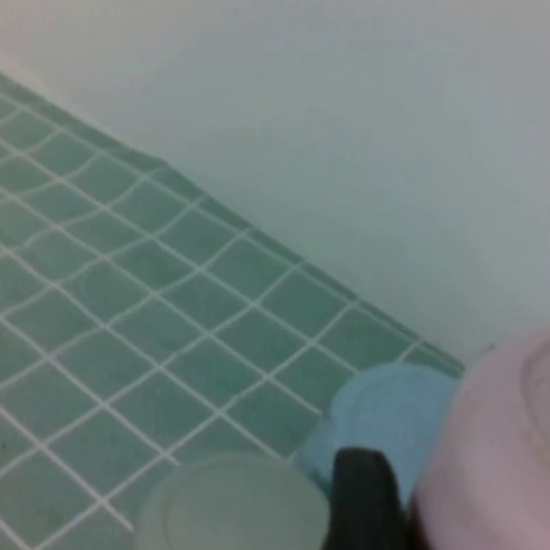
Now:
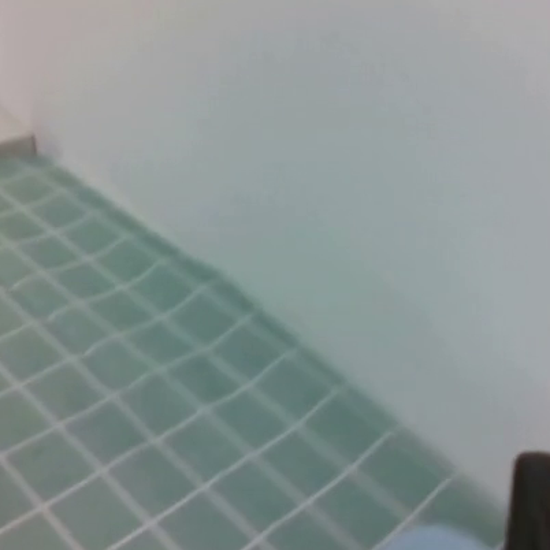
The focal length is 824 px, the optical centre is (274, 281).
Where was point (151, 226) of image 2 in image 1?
[87, 116]
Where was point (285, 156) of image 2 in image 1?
[220, 7]
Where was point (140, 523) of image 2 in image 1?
[93, 404]
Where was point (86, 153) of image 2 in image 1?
[10, 41]
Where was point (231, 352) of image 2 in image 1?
[181, 236]
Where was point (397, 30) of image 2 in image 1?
out of view
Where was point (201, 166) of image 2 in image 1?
[133, 34]
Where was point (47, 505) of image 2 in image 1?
out of view
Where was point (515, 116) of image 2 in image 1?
out of view
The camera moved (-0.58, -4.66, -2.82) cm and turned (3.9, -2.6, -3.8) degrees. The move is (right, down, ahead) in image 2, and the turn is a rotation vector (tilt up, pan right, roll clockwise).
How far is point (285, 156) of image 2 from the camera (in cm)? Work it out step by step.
Same point in image 1: (220, 7)
Lens distortion: small
Corrected for the turn = (220, 7) rotated by (-3.9, 2.6, 3.8) degrees = (274, 67)
Parallax in y = 67 - 156 = -89 px
Pixels from centre = 67 - 281 = -214 px
Depth = (focal length · move down - pixels from centre · move ahead) / parallax = (824 · (-4.66) - (-214) · (-2.82)) / (-89) = (-3839.84 - 603.48) / (-89) = -4443.32 / (-89) = 49.9 cm
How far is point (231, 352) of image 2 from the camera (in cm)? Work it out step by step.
Same point in image 1: (181, 236)
Lens distortion: small
Corrected for the turn = (181, 236) rotated by (-3.9, 2.6, 3.8) degrees = (220, 287)
Parallax in y = 287 - 352 = -65 px
Pixels from centre = 287 - 281 = 6 px
Depth = (focal length · move down - pixels from centre · move ahead) / parallax = (824 · (-4.66) - 6 · (-2.82)) / (-65) = (-3839.84 - (-16.92)) / (-65) = -3822.92 / (-65) = 58.8 cm
